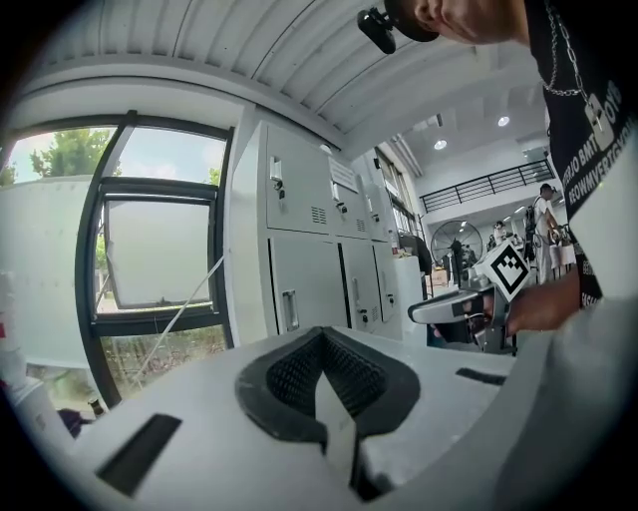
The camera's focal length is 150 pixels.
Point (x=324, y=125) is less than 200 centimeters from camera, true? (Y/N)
Y

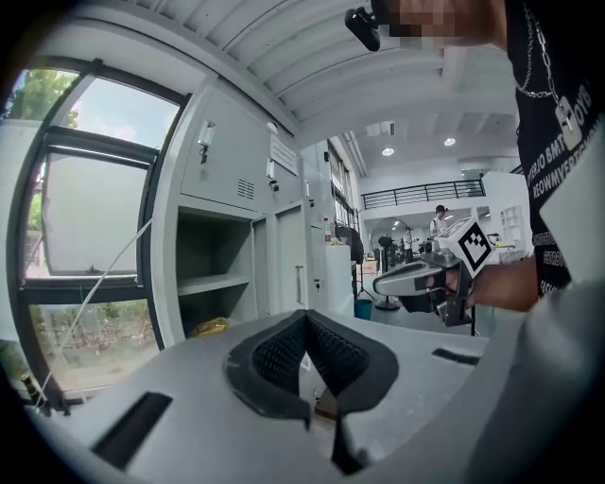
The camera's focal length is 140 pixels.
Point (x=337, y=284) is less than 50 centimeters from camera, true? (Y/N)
N

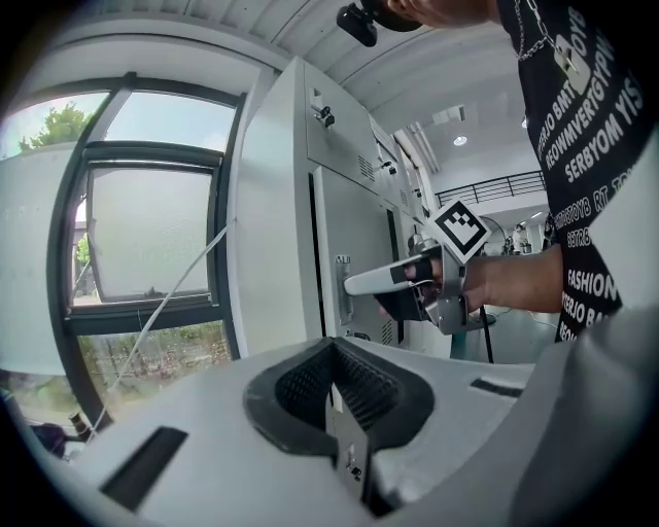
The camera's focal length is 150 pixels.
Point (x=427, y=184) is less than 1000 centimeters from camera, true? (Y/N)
Y

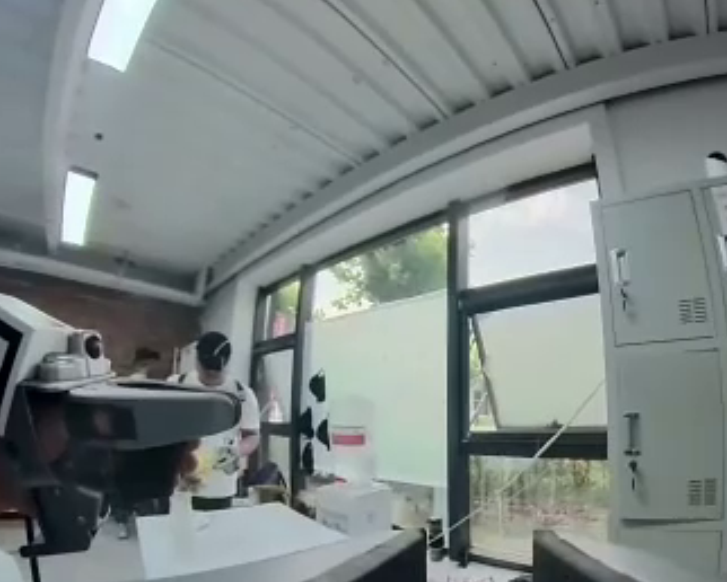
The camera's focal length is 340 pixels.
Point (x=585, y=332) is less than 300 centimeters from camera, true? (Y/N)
Y

